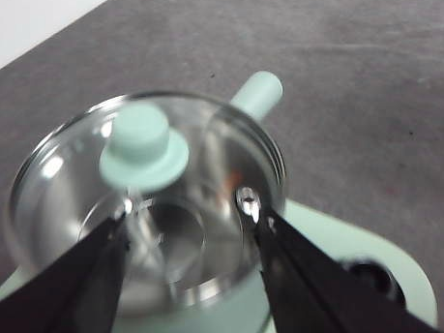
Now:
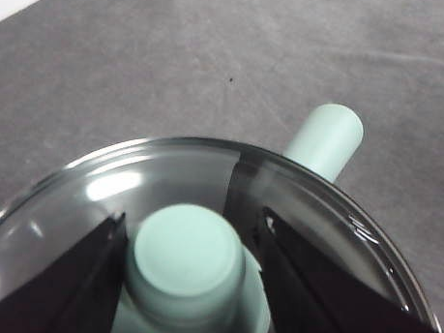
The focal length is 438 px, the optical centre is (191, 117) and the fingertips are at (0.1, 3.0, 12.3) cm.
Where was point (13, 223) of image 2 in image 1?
[57, 142]
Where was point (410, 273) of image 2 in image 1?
[278, 152]
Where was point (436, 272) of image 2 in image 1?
[363, 195]
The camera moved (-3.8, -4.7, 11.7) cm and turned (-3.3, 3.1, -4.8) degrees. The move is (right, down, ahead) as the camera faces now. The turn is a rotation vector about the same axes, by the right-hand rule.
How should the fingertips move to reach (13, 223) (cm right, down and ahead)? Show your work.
In image 1: (57, 142)
Lens distortion: small
With the camera's turn undone = (57, 142) rotated by (3.3, -3.1, 4.8) degrees = (30, 105)
Parallax in y = 105 - 223 = -118 px
Pixels from centre = 105 - 117 = -12 px
Depth = (focal length * move down - pixels from centre * move ahead) / parallax = (438 * (-4.7) - (-12) * 11.7) / (-118) = (-2058.6 - (-140.4)) / (-118) = -1918.2 / (-118) = 16.3 cm
Right of the camera = (x - centre x) * depth / focal length = (13 - 191) * 16.3 / 438 = -6.6 cm
Down from the camera = (y - centre y) * depth / focal length = (223 - 117) * 16.3 / 438 = 3.9 cm
Offset = (right, down, depth) - fingertips = (-6.6, 3.9, 16.3) - (0.1, 3.0, 12.3) = (-6.7, 0.9, 4.0) cm
Between the fingers? no
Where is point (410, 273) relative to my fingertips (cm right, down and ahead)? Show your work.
In image 1: (278, 152)
Lens distortion: small
With the camera's turn undone = (278, 152) rotated by (3.3, -3.1, 4.8) degrees = (251, 133)
Parallax in x = 251 - 410 = -159 px
Pixels from centre = 251 - 191 = 60 px
Depth = (focal length * move right - pixels from centre * move ahead) / parallax = (438 * (-3.8) - 60 * 11.7) / (-159) = (-1664.4 - 702) / (-159) = -2366.4 / (-159) = 14.9 cm
Right of the camera = (x - centre x) * depth / focal length = (410 - 191) * 14.9 / 438 = 7.5 cm
Down from the camera = (y - centre y) * depth / focal length = (273 - 117) * 14.9 / 438 = 5.3 cm
Offset = (right, down, depth) - fingertips = (7.5, 5.3, 14.9) - (0.1, 3.0, 12.3) = (7.4, 2.3, 2.6) cm
Between the fingers? no
